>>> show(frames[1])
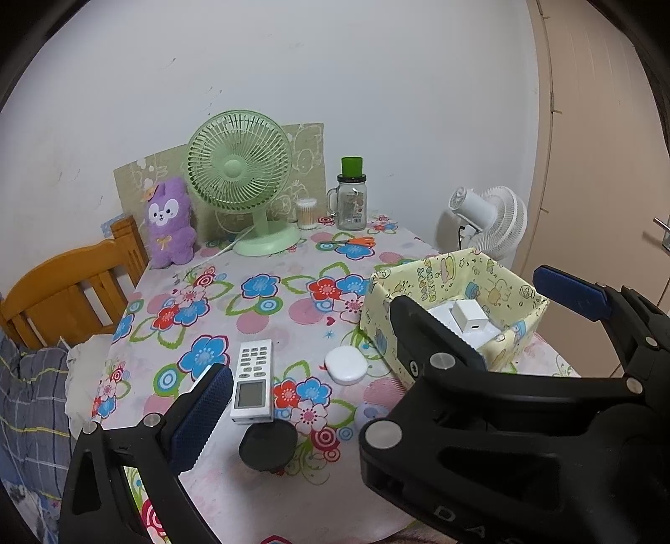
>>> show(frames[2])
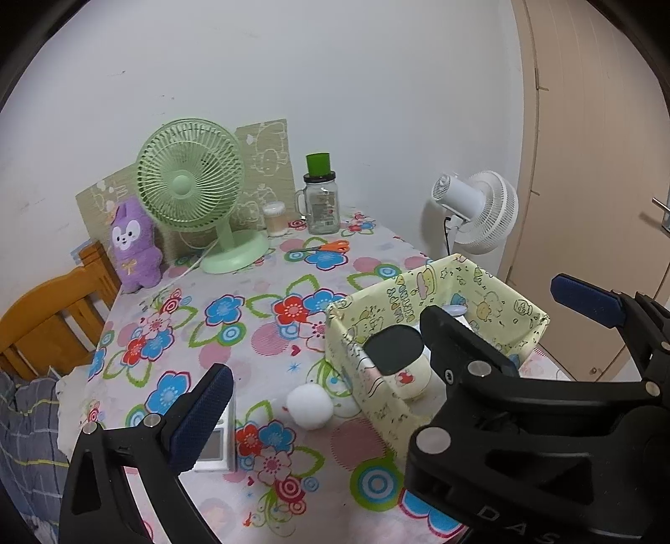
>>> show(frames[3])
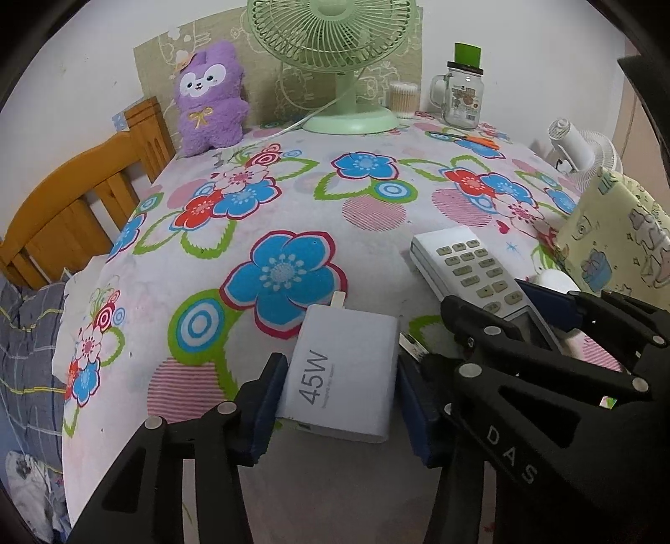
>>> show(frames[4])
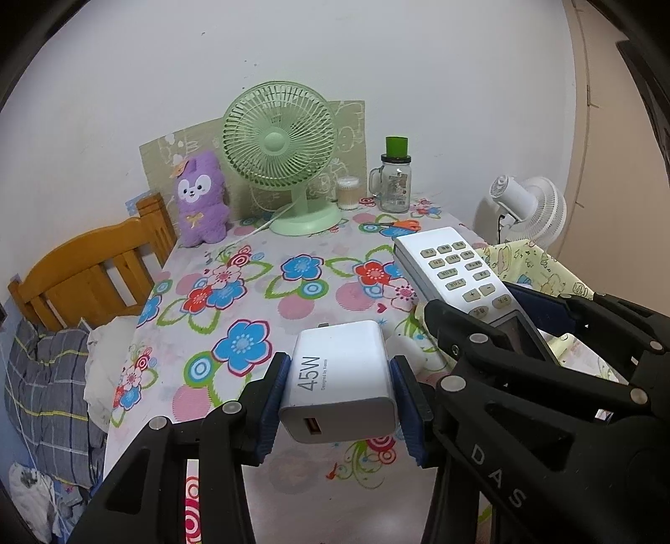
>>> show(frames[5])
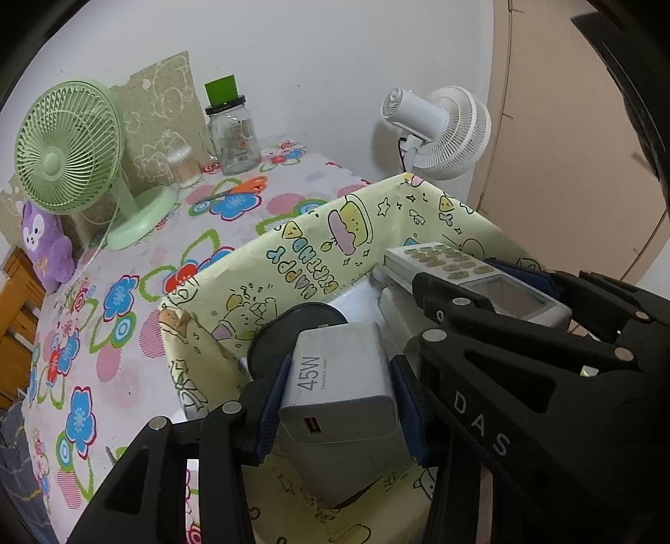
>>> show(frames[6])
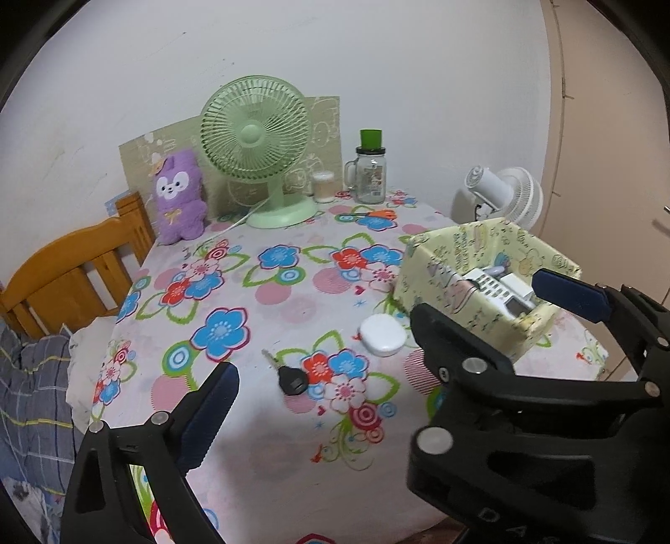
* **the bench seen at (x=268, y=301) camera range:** 13.7 inches.
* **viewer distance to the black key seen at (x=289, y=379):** 9.6 inches.
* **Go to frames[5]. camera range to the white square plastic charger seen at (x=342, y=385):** 3.7 inches.
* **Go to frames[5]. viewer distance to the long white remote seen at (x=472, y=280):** 4.6 inches.
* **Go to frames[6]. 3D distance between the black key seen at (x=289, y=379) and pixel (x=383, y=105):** 28.5 inches.
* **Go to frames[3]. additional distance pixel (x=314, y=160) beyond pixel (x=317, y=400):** 7.5 inches.
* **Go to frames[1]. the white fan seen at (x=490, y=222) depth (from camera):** 28.7 inches.
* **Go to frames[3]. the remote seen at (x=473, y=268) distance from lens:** 5.2 inches.
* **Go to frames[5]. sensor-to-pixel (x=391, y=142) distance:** 27.9 inches.
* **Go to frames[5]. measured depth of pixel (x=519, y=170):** 30.4 inches.
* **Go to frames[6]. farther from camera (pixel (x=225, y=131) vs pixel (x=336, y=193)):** Pixel (x=336, y=193).
